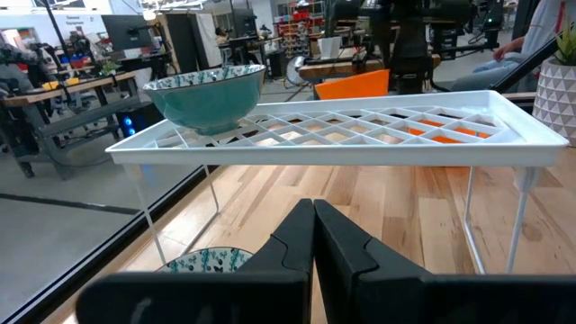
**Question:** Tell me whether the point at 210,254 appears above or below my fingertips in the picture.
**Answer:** below

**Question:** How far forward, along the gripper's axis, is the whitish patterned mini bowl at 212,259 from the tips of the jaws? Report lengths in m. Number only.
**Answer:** 0.137

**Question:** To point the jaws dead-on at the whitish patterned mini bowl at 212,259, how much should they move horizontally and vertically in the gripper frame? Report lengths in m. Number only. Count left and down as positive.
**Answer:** [0.086, 0.128]

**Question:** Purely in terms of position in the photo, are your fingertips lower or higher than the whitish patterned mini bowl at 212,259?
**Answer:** higher

